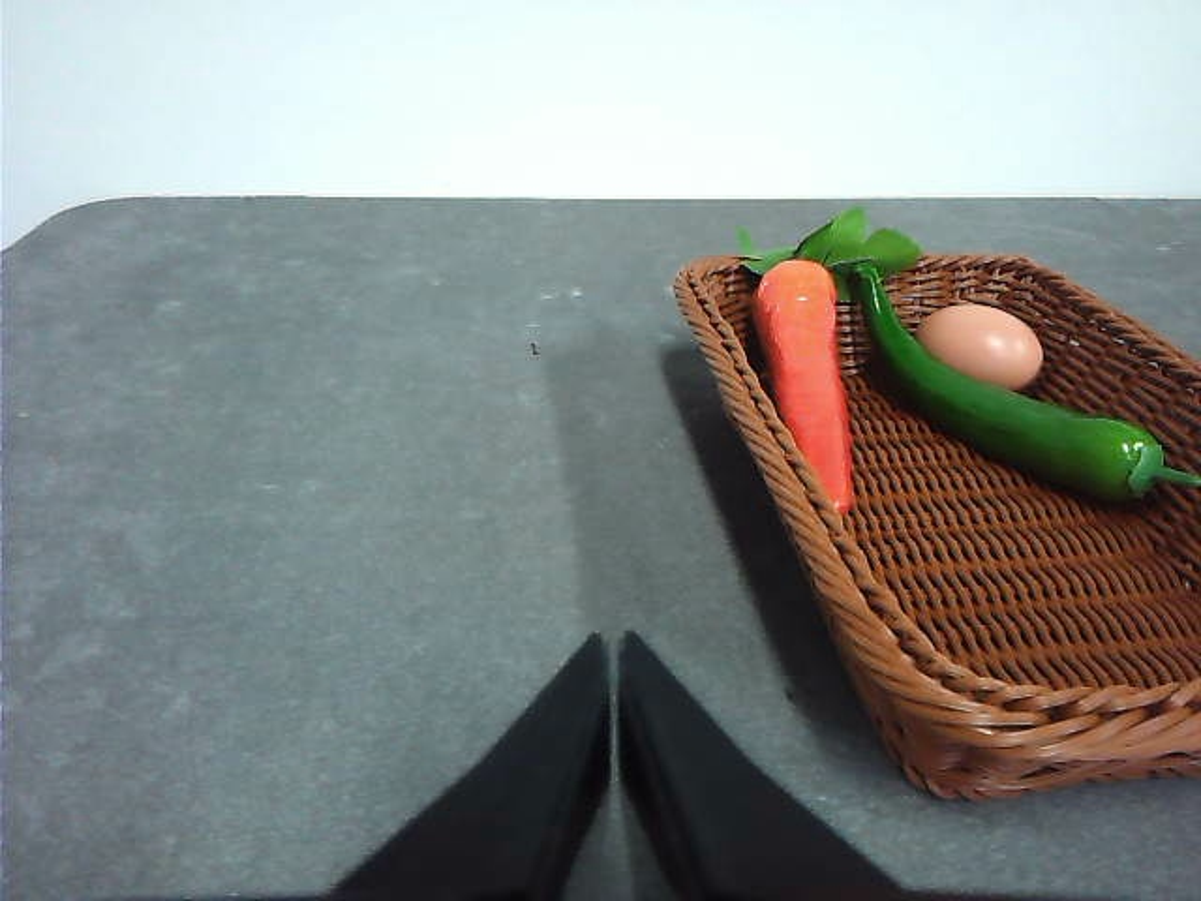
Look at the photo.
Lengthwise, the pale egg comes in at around 0.06m.
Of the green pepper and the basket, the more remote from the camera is the green pepper.
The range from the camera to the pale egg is 0.40m.
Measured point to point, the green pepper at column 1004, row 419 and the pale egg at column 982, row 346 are 0.05m apart.
